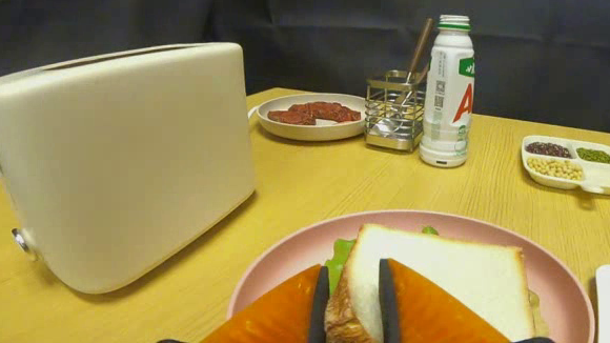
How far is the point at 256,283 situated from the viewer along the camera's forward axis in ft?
0.65

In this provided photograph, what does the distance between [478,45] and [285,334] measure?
67.8 centimetres

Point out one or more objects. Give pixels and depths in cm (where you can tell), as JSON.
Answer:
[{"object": "wire holder", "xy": [395, 111]}, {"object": "pink plate", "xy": [568, 313], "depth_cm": 14.8}, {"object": "top bread slice", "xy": [448, 282]}, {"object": "white bottle", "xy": [448, 94], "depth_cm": 34.8}, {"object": "wood table", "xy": [116, 338], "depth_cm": 17.6}, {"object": "toaster", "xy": [121, 160], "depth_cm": 19.7}]

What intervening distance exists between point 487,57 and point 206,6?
2.462 ft

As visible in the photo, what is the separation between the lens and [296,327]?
10.1 cm

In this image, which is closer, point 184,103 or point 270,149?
point 184,103

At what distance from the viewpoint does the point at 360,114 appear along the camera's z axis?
0.53 meters

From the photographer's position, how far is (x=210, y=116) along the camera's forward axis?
26.1 cm

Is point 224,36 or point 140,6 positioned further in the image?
point 224,36

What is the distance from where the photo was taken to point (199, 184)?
26.6 centimetres

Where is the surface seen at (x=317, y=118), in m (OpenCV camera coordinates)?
(0.019, -0.097, 0.548)

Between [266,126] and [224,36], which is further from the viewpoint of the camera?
[224,36]

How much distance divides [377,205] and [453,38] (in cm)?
22.5

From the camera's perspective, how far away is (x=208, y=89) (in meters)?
0.25

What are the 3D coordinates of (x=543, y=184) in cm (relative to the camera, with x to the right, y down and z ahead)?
(26.3, 2.5, 32.0)

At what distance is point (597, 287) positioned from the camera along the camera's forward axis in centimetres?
15.6

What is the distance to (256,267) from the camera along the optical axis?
20.6 centimetres

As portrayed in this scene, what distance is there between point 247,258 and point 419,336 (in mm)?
189
